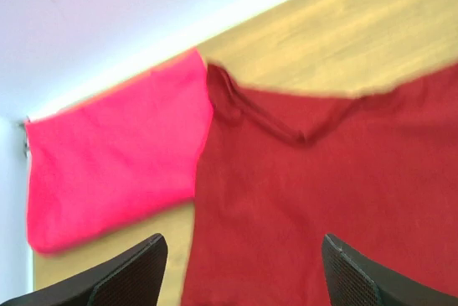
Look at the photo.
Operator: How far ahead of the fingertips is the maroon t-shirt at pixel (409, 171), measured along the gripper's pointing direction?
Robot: 6.3 in more.
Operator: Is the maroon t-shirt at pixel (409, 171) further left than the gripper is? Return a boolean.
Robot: false
